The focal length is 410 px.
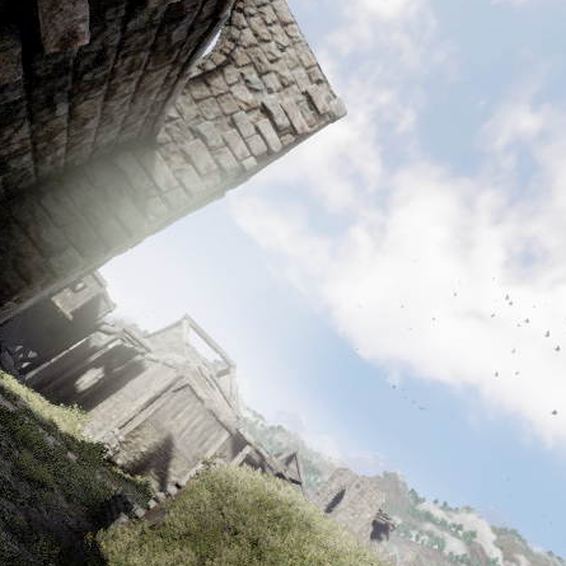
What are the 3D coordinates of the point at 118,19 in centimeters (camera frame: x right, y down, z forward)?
(-134, -219, 352)

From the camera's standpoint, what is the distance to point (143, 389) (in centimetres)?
2174

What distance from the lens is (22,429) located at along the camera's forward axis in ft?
41.7

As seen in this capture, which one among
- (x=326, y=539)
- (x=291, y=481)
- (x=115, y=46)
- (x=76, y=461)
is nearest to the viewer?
(x=115, y=46)

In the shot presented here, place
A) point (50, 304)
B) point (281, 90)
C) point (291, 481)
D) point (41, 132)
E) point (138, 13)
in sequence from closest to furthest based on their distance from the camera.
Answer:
point (138, 13)
point (41, 132)
point (281, 90)
point (291, 481)
point (50, 304)

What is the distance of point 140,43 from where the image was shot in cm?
411

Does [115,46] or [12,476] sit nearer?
[115,46]

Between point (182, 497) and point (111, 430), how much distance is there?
11.9 metres

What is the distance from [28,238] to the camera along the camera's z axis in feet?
22.2

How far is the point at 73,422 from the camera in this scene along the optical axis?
66.7 feet

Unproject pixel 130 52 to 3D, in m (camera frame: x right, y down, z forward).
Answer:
(-1.47, -2.27, 4.18)

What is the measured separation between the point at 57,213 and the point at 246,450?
1822cm

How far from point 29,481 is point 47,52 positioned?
33.5 ft

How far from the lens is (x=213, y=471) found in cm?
1010

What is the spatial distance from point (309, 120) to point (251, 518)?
8.28 meters

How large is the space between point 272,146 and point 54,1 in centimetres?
630

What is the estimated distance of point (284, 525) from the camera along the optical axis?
7.08 meters

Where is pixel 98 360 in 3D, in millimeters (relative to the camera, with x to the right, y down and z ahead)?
(-11916, 5074, 28461)

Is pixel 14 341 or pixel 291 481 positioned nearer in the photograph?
pixel 291 481

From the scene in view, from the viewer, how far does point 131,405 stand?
2056 cm

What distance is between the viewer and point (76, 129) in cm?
536

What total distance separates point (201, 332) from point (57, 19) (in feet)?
83.6

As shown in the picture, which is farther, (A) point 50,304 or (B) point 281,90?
(A) point 50,304
